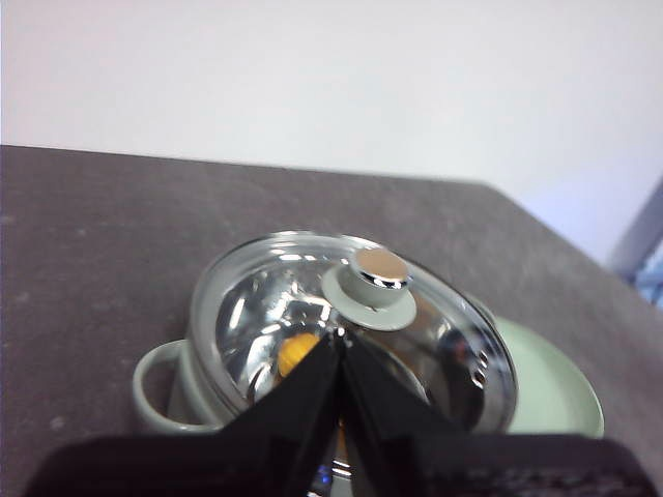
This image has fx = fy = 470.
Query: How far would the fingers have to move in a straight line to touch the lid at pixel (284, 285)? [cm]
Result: 27.9 centimetres.
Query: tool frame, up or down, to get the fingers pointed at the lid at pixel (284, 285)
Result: Down.
